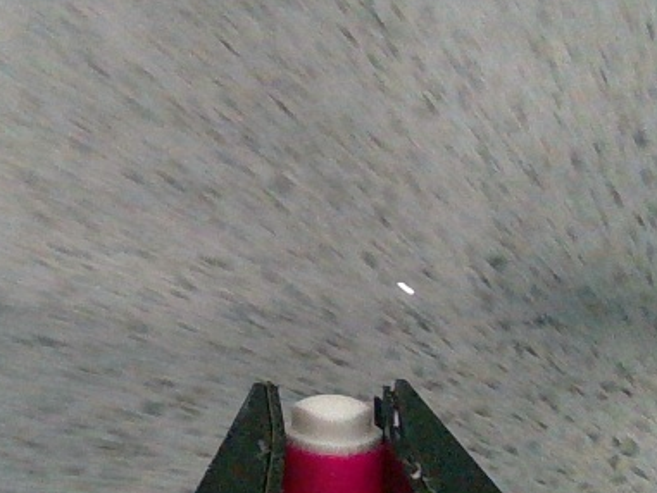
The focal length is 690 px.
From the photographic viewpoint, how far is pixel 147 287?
0.17 m

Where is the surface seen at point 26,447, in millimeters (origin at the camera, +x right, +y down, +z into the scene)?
(-76, 51, 165)

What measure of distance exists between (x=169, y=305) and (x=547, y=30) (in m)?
0.11

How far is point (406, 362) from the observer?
15.0 cm

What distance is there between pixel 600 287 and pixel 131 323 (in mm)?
105

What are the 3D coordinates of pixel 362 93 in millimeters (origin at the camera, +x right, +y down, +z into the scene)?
(8, -36, 162)

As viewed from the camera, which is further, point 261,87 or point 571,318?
point 261,87

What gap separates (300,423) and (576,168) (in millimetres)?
91

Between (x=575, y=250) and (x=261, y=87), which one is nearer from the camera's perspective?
(x=575, y=250)

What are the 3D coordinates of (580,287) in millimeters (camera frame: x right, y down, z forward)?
(51, 8, 145)

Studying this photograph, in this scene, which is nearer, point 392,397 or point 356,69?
point 392,397

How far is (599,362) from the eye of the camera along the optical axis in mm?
142

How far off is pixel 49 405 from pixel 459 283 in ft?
0.34

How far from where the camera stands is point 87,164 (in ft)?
0.57

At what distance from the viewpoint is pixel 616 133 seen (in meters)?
0.15

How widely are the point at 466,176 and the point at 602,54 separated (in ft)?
0.12

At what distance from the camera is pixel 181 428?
157 millimetres

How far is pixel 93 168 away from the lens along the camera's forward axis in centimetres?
17.4

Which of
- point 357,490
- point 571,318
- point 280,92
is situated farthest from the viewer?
point 280,92

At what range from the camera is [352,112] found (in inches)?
6.37

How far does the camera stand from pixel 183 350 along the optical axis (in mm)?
160

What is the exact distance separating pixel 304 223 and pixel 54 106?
0.258 feet

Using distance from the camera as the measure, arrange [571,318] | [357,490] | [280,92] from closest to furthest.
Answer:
1. [357,490]
2. [571,318]
3. [280,92]
